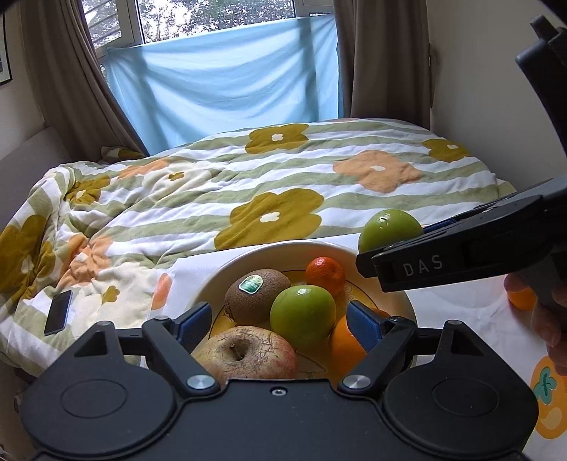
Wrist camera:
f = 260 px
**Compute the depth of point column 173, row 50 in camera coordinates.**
About 102.9 cm.

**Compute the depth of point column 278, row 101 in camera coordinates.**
About 130.9 cm.

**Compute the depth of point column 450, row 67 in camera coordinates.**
About 86.1 cm.

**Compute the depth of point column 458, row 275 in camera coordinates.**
About 8.4 cm.

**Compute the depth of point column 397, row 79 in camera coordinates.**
About 111.2 cm.

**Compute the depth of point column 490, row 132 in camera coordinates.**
About 78.2 cm.

